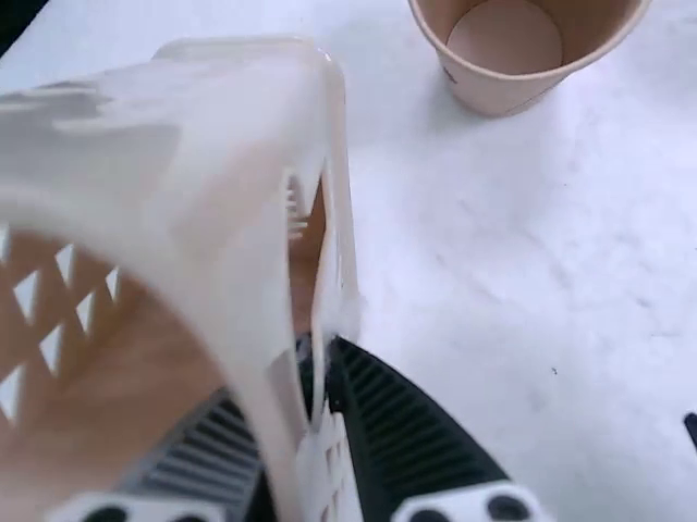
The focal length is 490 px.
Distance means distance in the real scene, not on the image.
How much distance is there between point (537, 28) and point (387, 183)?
0.283ft

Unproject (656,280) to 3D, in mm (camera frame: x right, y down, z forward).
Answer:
(136, 10, 212)

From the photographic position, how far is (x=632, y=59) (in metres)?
0.202

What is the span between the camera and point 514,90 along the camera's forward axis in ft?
0.500

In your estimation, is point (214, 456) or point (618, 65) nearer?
point (214, 456)

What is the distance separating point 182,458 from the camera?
0.350 feet

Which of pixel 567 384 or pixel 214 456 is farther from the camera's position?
pixel 567 384

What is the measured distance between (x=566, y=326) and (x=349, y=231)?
10.5 centimetres

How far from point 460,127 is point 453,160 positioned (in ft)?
0.046

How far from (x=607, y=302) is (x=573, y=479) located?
0.273 ft

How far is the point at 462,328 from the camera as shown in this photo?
0.225 m

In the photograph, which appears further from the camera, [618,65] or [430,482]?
[618,65]

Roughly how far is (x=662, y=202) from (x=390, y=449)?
0.169 meters

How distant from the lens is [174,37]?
0.740 feet

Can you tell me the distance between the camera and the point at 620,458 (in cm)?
22.4

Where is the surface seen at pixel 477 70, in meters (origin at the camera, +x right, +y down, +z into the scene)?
(0.038, -0.051, 0.136)

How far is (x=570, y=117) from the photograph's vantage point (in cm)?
20.8

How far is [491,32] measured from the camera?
0.673 ft

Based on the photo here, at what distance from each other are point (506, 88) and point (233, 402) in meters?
0.118

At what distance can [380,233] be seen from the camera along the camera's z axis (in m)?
0.224

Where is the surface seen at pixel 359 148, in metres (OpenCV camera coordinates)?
(0.010, -0.048, 0.220)
